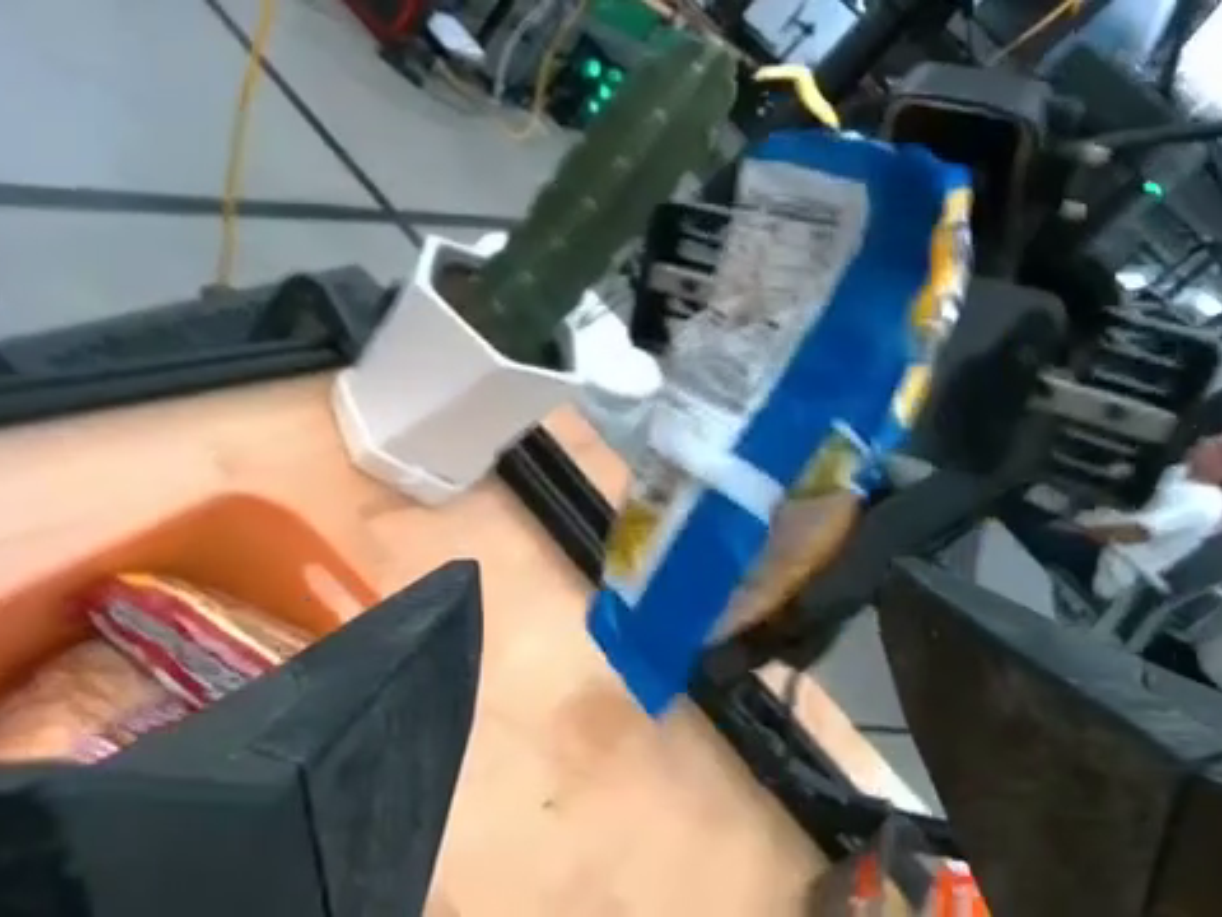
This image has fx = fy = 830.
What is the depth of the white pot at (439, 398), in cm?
55.6
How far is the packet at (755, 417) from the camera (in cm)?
14.9
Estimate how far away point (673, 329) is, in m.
0.314
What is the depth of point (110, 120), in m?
2.123
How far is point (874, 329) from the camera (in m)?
0.134
